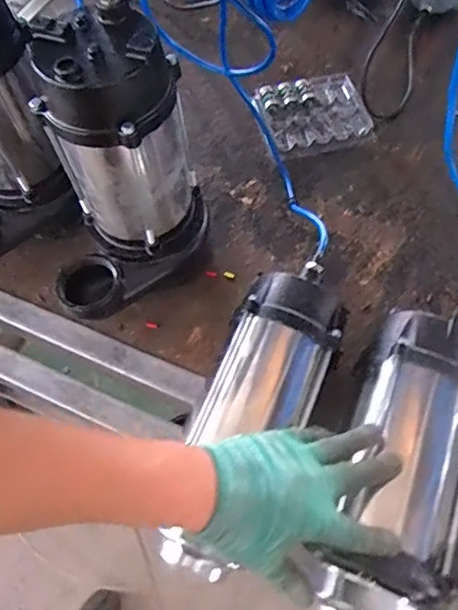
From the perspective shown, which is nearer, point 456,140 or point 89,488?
point 89,488

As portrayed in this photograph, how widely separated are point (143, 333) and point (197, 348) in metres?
0.074

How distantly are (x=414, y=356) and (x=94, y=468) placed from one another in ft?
1.075

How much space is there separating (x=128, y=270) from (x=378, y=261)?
33.8 centimetres

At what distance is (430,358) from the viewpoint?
0.555 m

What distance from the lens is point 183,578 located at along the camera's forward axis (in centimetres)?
132.0

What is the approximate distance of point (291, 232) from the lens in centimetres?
76.2

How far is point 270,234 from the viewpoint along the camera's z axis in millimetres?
763

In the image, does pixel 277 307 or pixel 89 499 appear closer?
pixel 89 499

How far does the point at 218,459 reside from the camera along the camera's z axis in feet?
1.459

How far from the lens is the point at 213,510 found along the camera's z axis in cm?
42.2

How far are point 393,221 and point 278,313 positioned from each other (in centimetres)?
29.0

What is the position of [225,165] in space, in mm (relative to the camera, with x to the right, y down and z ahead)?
(-5, -220, 836)

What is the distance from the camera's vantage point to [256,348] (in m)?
0.577

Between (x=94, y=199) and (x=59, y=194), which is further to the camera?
(x=59, y=194)

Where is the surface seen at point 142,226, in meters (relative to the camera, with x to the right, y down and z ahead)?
(-0.098, -0.091, 0.611)

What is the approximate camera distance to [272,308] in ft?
1.909

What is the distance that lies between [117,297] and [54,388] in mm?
152

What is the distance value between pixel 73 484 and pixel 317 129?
64.2cm

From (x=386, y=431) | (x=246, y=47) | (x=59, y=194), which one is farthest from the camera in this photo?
(x=246, y=47)

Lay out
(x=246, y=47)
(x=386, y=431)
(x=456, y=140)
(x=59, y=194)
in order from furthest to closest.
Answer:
(x=246, y=47)
(x=456, y=140)
(x=59, y=194)
(x=386, y=431)

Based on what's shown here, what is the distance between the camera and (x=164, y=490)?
418mm

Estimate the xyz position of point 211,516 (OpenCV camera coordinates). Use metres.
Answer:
(-0.013, 0.155, 0.421)
